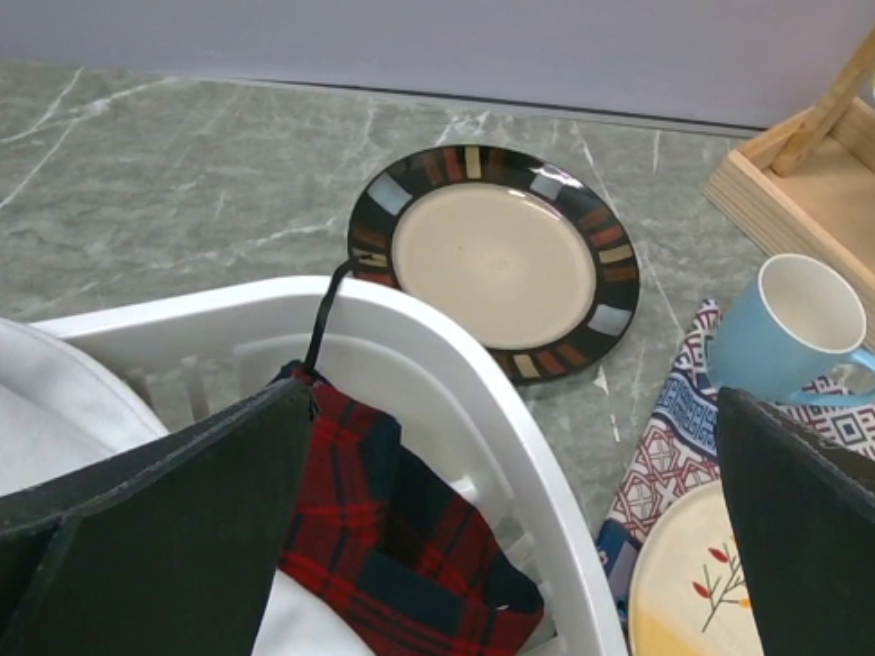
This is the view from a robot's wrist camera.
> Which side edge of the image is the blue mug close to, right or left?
right
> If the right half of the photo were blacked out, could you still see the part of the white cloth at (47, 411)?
yes
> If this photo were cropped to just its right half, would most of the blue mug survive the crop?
yes
